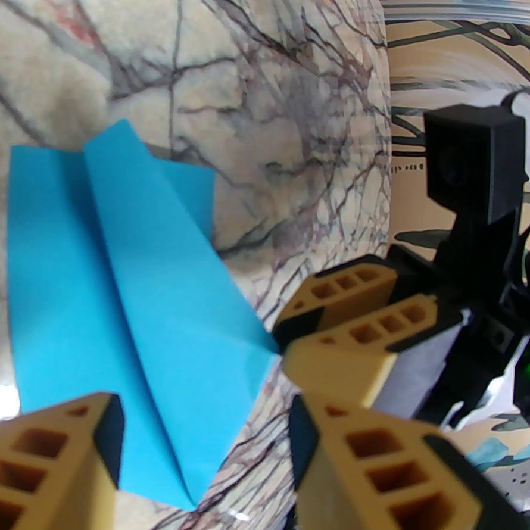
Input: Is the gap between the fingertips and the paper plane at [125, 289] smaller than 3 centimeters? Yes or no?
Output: no
